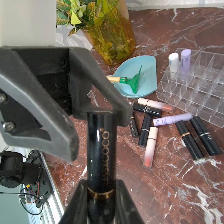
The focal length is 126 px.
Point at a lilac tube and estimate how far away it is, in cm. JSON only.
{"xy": [185, 60], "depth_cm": 25.6}
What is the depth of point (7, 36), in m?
0.094
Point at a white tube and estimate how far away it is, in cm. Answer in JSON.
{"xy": [174, 64], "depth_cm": 28.1}
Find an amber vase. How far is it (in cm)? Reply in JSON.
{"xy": [115, 38], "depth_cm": 44.8}
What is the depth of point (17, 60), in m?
0.079
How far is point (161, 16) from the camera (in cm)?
47.3
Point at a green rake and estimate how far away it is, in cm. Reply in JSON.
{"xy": [134, 81], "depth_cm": 39.6}
